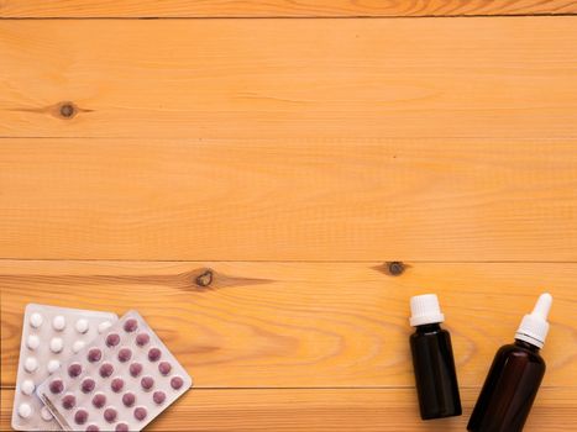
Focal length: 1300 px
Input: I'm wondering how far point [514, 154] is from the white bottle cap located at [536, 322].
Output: 5.1 inches
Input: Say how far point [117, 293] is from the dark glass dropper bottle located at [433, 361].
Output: 9.1 inches
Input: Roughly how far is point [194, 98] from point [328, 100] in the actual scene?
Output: 3.9 inches
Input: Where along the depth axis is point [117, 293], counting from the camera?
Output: 37.0 inches
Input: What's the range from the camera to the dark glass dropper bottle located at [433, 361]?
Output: 35.7 inches
